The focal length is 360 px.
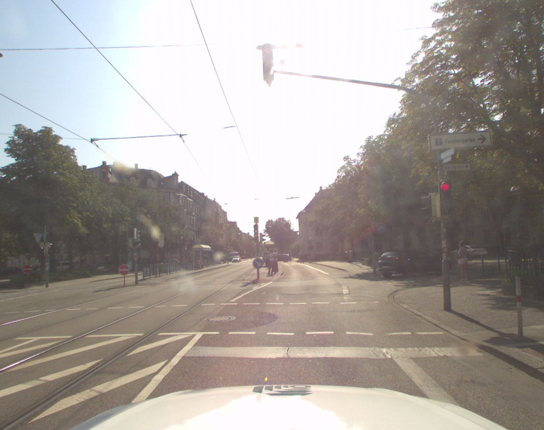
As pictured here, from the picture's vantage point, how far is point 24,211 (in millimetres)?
31949

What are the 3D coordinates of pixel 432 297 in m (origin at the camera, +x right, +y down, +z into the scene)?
(4.84, 2.46, 10.46)

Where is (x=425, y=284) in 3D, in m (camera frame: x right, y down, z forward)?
(6.48, 2.92, 14.71)

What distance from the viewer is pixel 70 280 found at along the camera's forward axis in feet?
99.1

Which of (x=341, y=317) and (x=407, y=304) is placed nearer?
(x=341, y=317)

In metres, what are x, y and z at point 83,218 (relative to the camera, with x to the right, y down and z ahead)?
(-18.39, 0.44, 35.23)

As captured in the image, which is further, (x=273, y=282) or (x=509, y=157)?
(x=273, y=282)

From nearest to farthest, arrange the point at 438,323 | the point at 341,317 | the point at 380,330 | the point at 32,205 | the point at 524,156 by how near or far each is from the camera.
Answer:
1. the point at 380,330
2. the point at 438,323
3. the point at 341,317
4. the point at 524,156
5. the point at 32,205

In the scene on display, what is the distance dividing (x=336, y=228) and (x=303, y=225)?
1930cm

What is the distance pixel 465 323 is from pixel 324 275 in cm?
1670

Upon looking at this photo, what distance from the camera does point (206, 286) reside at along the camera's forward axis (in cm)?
1762

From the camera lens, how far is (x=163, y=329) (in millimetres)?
7199

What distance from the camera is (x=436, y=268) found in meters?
19.2

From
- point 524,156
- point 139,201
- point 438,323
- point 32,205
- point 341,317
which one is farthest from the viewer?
point 139,201

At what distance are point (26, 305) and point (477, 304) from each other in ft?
50.4

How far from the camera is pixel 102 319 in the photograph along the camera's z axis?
885cm

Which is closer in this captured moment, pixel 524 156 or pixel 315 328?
pixel 315 328

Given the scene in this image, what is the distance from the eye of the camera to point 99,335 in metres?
6.89

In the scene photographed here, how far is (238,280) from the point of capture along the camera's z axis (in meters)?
20.5

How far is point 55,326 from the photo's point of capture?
8.25m

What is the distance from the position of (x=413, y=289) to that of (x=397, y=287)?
806 millimetres

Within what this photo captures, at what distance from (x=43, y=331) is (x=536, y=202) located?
43561 mm

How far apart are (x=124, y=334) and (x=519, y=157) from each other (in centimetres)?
1920
